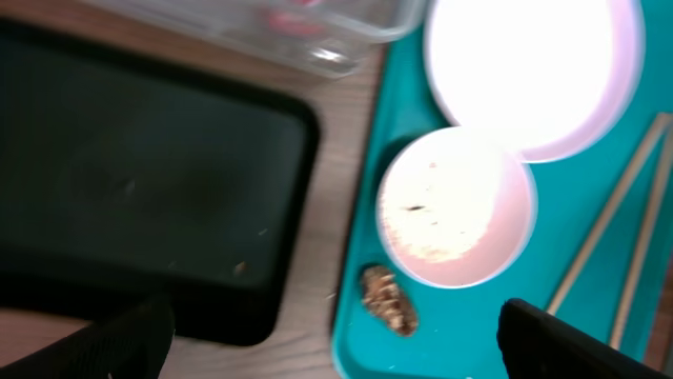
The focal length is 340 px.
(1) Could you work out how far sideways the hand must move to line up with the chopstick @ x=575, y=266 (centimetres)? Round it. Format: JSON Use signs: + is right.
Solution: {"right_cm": 23}
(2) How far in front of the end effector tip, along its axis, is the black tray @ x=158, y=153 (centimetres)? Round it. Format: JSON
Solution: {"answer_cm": 18}
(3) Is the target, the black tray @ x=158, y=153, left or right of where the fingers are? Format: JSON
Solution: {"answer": "left"}
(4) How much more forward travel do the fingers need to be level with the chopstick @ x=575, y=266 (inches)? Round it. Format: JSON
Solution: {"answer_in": 7}
